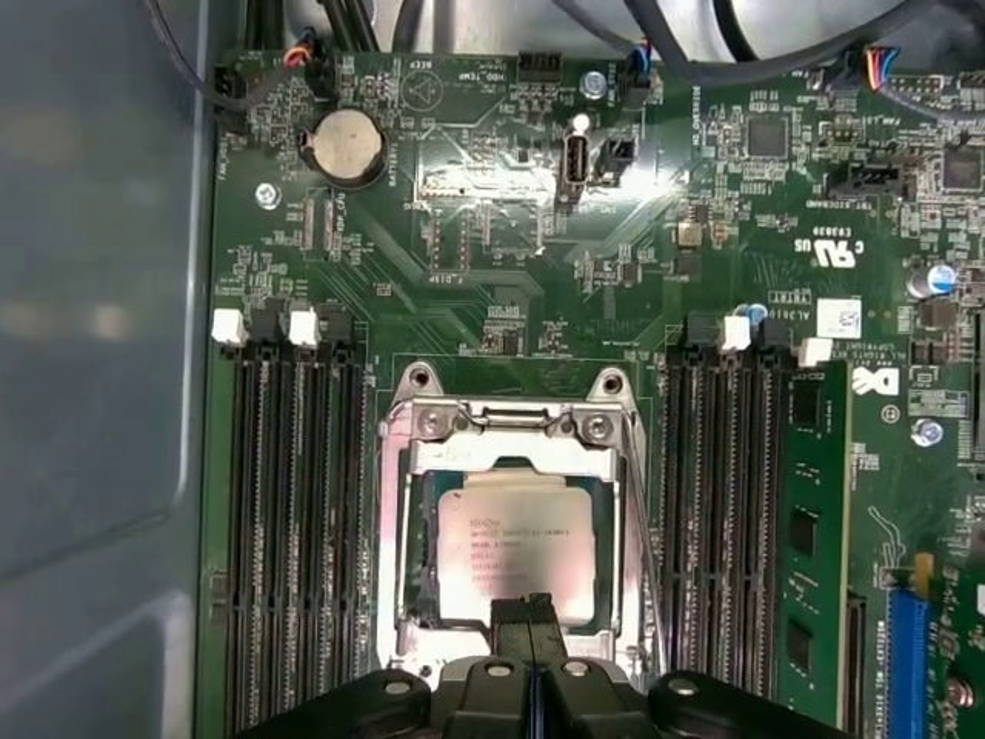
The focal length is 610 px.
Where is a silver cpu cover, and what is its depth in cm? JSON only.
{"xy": [514, 538], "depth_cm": 16.9}
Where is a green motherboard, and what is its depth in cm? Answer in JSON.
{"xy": [511, 230], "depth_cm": 17.9}
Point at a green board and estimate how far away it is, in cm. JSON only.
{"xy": [459, 268], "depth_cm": 17.8}
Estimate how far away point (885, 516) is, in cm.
17.7
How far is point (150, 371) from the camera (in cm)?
15.3
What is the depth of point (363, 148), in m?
0.17
